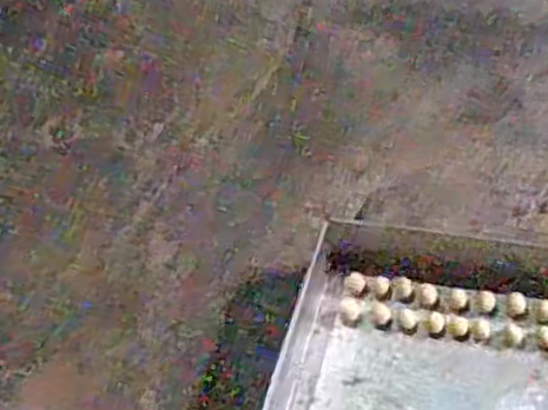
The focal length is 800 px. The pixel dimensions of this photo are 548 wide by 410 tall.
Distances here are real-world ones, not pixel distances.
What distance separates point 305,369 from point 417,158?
0.953 feet

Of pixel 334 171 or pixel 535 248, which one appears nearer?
pixel 535 248

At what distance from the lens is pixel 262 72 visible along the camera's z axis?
103.0 cm

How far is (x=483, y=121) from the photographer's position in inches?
36.99

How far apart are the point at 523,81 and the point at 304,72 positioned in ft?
0.918

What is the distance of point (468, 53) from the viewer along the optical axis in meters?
1.007

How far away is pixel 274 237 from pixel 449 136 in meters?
0.243

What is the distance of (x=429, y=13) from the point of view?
105.1cm

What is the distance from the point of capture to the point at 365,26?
1.059m

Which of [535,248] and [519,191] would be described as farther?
[519,191]

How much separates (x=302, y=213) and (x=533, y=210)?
255mm

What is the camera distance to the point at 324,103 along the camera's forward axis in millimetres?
992

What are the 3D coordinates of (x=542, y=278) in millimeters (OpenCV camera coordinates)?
(261, 73, 763)

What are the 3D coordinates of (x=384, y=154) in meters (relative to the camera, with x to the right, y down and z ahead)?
(0.130, -0.059, 0.935)

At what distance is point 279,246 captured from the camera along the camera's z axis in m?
0.881

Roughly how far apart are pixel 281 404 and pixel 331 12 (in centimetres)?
55.4

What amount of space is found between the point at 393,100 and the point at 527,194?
0.714 feet

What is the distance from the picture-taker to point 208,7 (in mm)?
1102

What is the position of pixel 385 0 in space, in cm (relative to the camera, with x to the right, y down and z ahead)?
(15.4, -28.4, 108.2)

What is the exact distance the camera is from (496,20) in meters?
1.024

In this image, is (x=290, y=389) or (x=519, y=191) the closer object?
(x=290, y=389)
